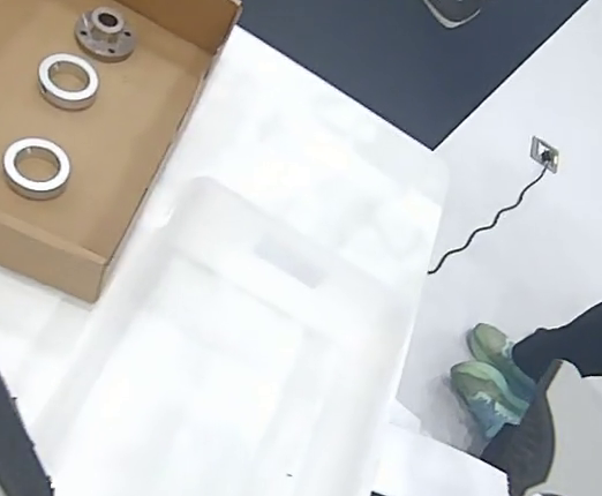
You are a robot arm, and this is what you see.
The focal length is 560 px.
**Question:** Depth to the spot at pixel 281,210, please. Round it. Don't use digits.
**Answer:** fifty-five centimetres

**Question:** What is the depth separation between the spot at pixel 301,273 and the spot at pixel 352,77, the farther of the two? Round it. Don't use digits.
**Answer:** eighty-two centimetres

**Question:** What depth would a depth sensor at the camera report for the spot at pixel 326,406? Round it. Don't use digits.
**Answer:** forty-seven centimetres

